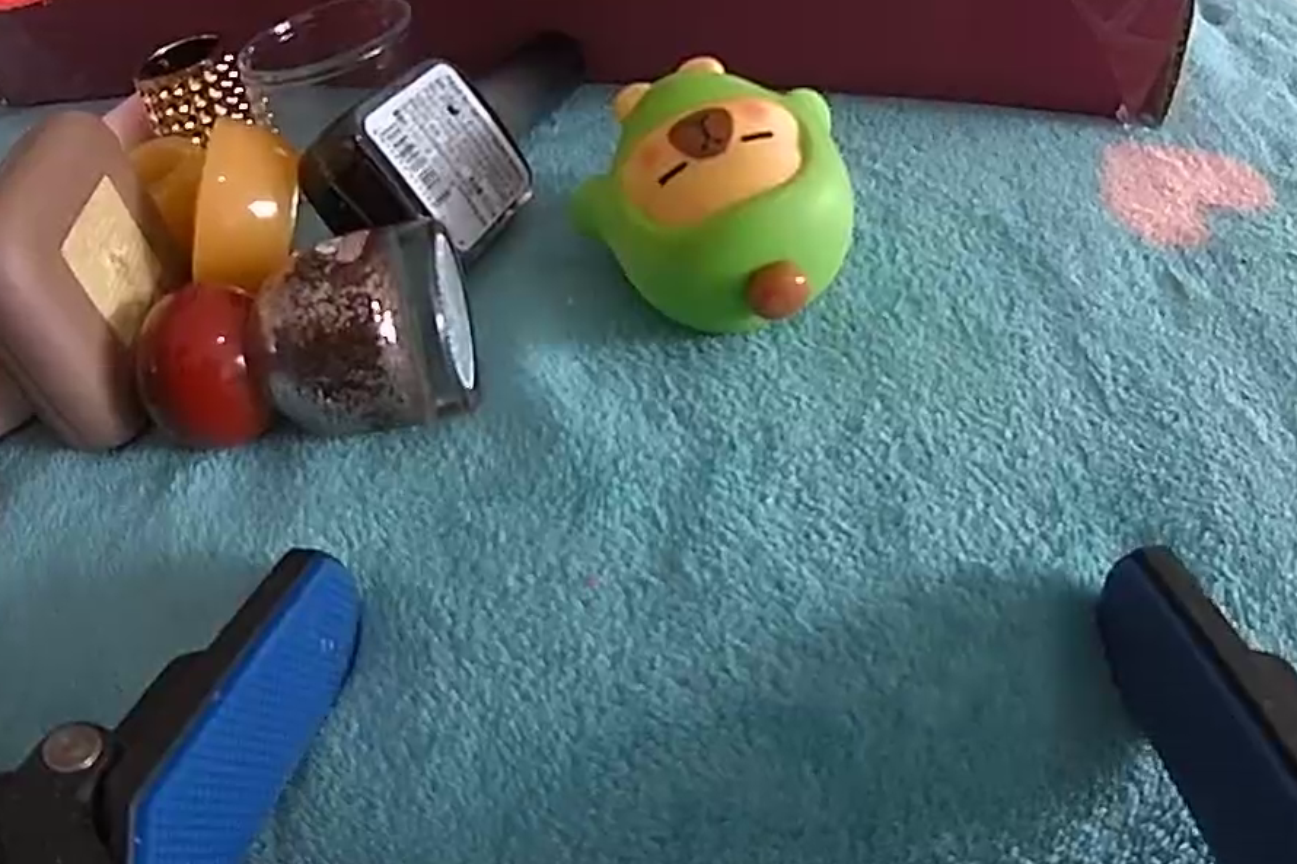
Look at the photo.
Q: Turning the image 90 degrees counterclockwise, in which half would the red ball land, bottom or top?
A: bottom
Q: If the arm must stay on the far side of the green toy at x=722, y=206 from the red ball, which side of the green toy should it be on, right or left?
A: right
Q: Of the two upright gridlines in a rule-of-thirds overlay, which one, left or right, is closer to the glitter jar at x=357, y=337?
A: left
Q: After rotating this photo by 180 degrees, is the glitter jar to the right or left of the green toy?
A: right
